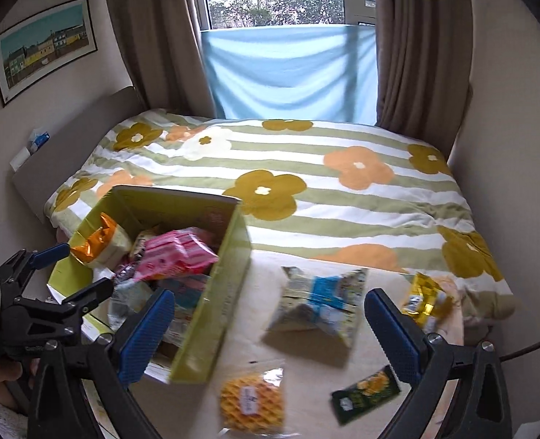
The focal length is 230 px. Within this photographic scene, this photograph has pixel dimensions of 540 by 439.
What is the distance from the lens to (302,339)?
288 millimetres

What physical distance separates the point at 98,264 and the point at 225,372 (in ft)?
0.927

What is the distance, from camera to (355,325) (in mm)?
268

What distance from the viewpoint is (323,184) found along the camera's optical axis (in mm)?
783

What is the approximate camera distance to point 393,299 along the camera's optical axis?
1.013ft

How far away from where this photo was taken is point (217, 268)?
0.791 feet

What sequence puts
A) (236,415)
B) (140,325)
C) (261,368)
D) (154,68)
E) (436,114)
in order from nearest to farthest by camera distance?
1. (140,325)
2. (236,415)
3. (261,368)
4. (436,114)
5. (154,68)

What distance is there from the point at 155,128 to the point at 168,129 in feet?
0.300

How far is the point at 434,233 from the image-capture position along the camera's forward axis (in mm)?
547

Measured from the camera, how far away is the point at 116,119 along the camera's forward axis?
1.107 m

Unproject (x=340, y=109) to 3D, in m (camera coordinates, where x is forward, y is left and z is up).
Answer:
(1.259, -0.447, 0.703)

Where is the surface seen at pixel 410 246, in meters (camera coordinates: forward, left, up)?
(0.527, -0.388, -0.070)

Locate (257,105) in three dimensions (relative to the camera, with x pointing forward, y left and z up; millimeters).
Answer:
(1374, 80, 766)

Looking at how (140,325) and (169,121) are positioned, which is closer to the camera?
(140,325)

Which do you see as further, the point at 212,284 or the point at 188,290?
the point at 188,290

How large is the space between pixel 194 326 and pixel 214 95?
1575 millimetres

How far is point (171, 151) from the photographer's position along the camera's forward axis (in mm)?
1048

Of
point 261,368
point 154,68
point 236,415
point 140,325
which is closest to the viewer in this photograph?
point 140,325

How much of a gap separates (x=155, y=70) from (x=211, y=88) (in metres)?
0.433

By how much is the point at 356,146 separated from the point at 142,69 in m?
1.419

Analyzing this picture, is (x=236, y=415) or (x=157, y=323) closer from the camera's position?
(x=157, y=323)

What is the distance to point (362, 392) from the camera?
21.3 cm

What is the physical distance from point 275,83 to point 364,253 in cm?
120.1
